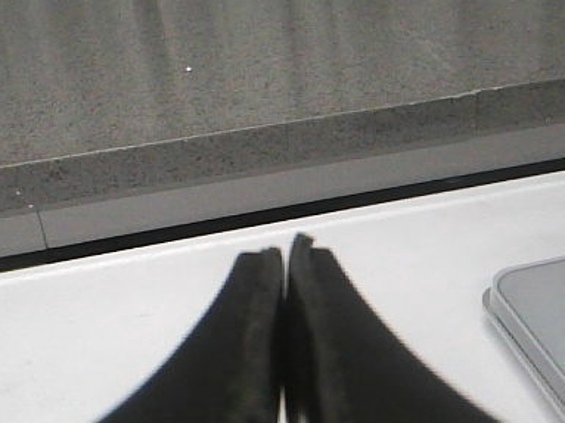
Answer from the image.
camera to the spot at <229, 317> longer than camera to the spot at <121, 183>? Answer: no
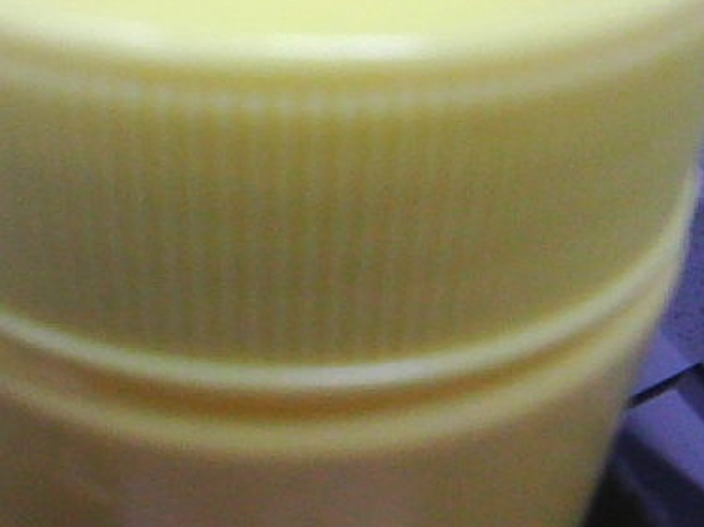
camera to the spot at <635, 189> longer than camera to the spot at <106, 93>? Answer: yes
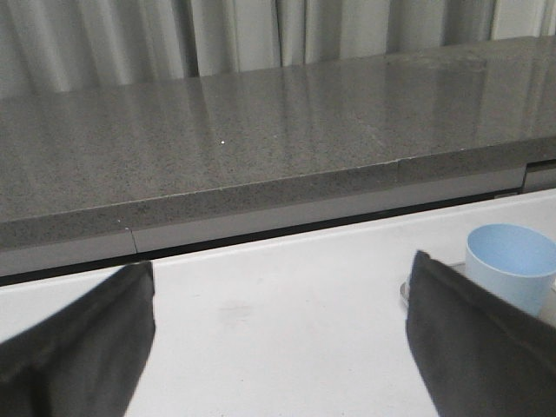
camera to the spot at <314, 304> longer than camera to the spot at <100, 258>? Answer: no
